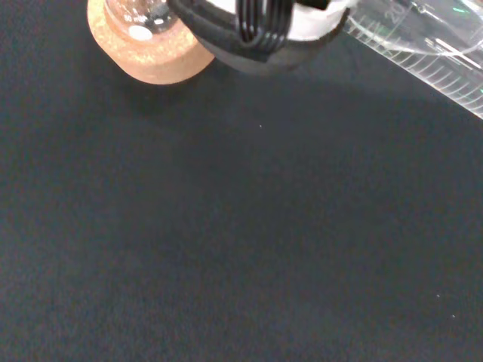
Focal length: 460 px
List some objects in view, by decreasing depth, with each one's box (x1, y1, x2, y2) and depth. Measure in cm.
cork ring stand: [88, 0, 214, 84]; 26.1 cm
round glass flask: [105, 0, 177, 41]; 25.6 cm

